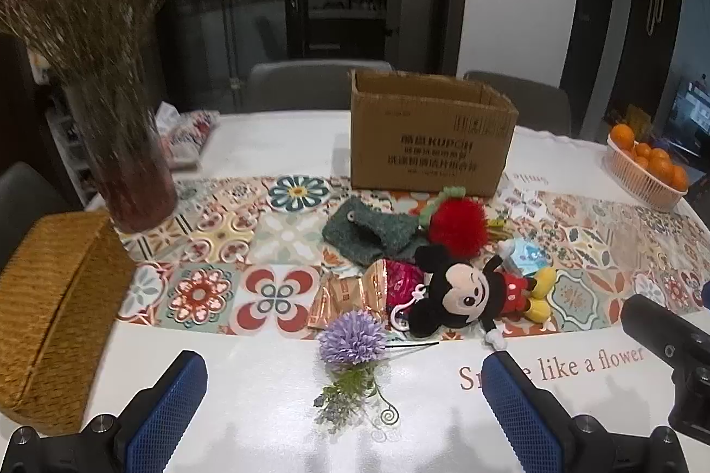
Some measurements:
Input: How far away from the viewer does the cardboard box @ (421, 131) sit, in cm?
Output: about 42.3 cm
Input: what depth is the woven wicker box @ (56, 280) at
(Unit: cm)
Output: about 24.9 cm
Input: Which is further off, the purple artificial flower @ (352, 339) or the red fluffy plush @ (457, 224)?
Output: the red fluffy plush
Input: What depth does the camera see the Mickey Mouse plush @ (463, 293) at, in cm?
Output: about 30.4 cm
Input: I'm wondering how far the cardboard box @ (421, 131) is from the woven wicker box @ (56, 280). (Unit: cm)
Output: about 48.0 cm
